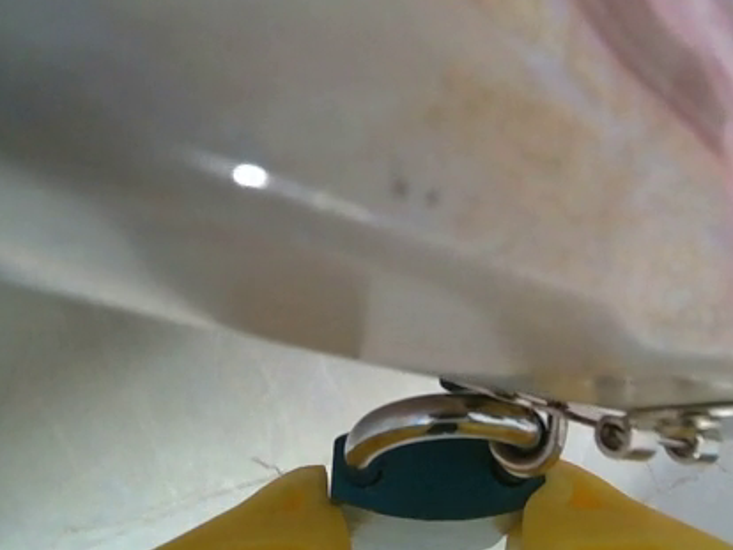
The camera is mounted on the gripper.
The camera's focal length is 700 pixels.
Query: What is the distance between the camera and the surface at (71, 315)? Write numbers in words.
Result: Five inches
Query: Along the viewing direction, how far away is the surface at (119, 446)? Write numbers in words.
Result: Five inches
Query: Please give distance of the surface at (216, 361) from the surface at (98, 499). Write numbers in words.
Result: One inch
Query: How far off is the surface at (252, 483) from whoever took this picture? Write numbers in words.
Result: Five inches
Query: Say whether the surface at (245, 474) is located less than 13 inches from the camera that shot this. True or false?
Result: True
